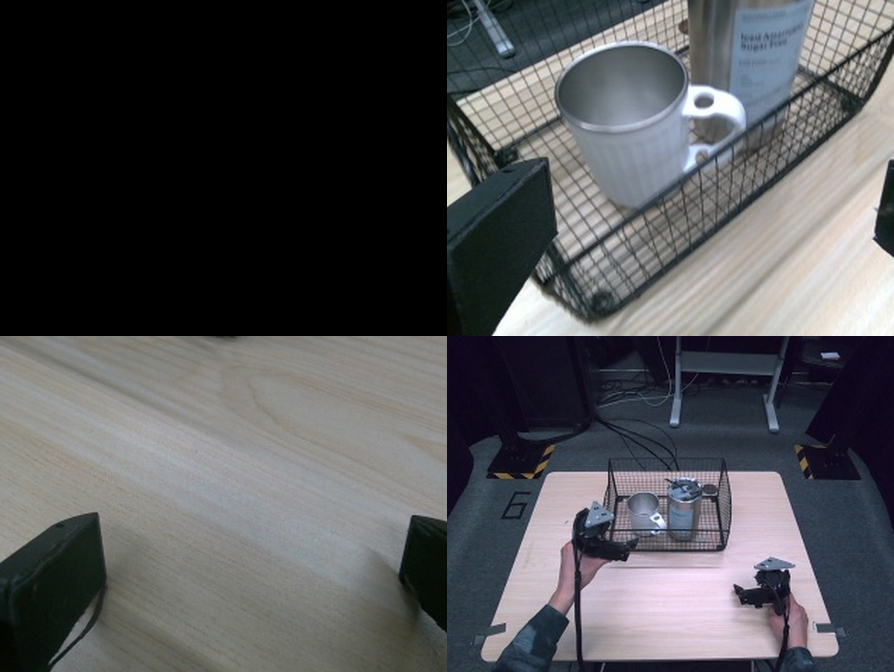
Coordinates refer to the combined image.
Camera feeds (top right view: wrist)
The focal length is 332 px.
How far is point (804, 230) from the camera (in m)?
0.255
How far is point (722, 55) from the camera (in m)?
0.225
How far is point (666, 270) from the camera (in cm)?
24.0
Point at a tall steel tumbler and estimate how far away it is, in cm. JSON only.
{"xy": [761, 39], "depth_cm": 20.9}
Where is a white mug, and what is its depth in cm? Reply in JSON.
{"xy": [634, 134], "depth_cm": 18.8}
